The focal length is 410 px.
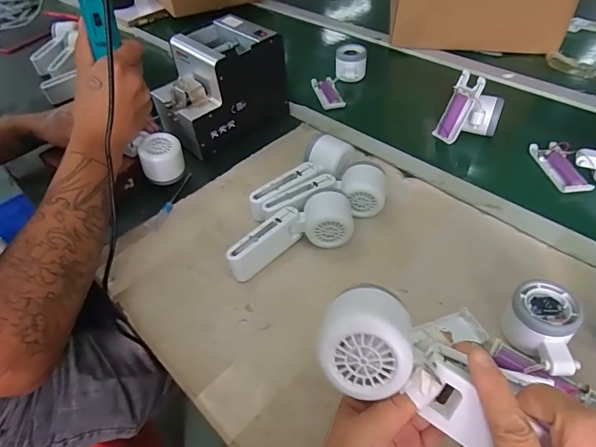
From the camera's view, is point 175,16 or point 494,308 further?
point 175,16

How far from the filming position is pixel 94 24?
0.45 m

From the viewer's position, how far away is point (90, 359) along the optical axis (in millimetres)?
572

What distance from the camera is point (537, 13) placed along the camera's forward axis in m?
0.78

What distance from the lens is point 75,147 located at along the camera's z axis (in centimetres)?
45.7

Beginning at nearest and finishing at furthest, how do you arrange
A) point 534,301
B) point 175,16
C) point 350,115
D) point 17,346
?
point 17,346, point 534,301, point 350,115, point 175,16

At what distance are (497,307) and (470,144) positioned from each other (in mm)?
317

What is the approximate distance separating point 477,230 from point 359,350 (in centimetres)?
33.2

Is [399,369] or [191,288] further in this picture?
[191,288]

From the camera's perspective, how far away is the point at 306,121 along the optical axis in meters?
0.69

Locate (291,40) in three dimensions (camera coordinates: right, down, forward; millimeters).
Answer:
(-18, -535, 1197)

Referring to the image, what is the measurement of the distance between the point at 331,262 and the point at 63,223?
29.2cm

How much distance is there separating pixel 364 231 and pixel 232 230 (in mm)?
172

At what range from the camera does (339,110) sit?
0.73 meters

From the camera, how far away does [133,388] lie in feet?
1.88

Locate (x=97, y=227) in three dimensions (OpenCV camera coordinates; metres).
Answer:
(-0.211, 0.004, 0.430)

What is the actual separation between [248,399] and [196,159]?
1.263ft

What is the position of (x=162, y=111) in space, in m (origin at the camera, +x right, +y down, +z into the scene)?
(-0.212, -0.176, 0.640)

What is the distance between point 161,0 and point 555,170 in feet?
3.26

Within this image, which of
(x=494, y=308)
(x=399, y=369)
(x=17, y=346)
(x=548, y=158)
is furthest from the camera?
(x=548, y=158)

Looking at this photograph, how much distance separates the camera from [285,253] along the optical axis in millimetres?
504

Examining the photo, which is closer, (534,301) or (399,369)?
(399,369)

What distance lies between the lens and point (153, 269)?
1.616 ft
